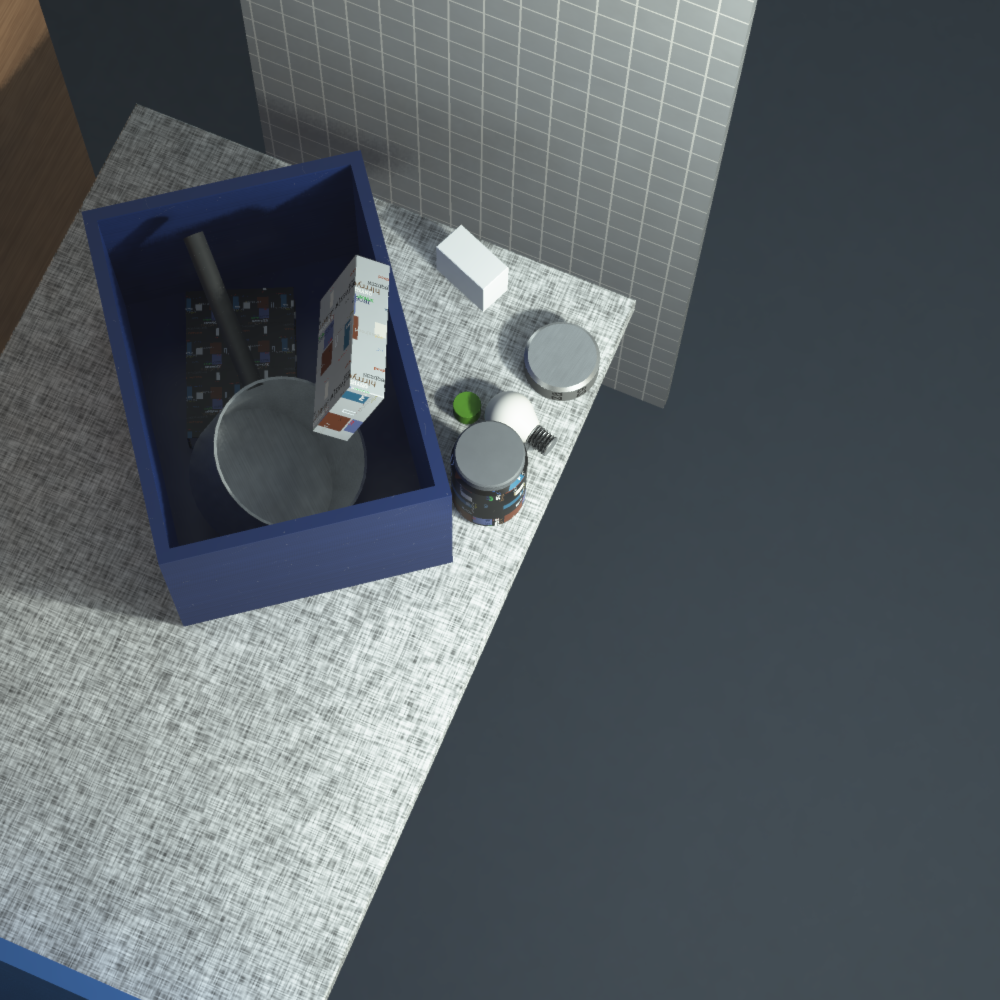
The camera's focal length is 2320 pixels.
Measured from the camera, is the jar at (488, 473) farther than the spot at pixel (813, 660)? Answer yes or no. no
What distance is the can at (561, 361) from the camera at? 2.59 m
What's the camera depth reading for the cylinder at (467, 407)? 2.58 m
the spot at pixel (959, 545) or the spot at pixel (314, 467) nearer to camera the spot at pixel (314, 467)
The cylinder at (467, 407) is how far from the pot at (265, 438)? 0.23 m
Camera-to-pot at (265, 438) range? 2.53 m
Estimate the camera's range to the spot at pixel (377, 160). 3.24 m
i need the depth for the spot at pixel (355, 200) 2.52 m
